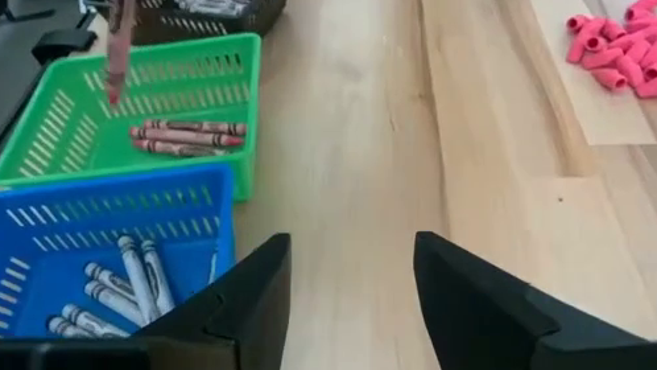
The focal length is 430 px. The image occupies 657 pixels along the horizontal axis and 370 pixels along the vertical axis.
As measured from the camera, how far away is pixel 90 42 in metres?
0.402

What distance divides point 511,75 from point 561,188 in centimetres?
10.5

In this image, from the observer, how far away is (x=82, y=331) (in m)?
0.224

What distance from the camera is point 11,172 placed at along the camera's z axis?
244 mm

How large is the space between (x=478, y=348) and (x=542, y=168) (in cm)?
22.5

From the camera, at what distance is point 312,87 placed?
13.25 inches

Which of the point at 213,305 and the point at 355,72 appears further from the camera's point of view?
the point at 355,72

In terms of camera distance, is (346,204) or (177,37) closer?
(346,204)

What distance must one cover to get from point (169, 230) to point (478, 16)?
30.9 centimetres

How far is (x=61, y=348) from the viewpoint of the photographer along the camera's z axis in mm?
33

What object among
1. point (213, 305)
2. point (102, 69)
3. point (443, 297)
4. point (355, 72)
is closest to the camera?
point (213, 305)

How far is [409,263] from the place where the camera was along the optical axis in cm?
24.1

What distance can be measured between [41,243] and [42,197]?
0.138 ft

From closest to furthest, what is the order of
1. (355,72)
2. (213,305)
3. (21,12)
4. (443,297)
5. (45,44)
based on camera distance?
(213,305) < (443,297) < (355,72) < (45,44) < (21,12)

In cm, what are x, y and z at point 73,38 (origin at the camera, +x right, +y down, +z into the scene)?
(-24.6, -14.1, 40.0)

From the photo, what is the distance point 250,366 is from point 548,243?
222 millimetres

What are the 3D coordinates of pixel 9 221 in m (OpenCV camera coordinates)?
(-0.180, 0.021, 0.236)

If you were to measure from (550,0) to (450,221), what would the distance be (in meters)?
0.252

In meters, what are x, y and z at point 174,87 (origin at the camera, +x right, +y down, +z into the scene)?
(-0.115, -0.072, 0.314)

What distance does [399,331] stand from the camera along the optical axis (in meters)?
0.219

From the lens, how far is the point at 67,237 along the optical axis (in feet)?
0.819

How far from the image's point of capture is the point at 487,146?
0.285 m
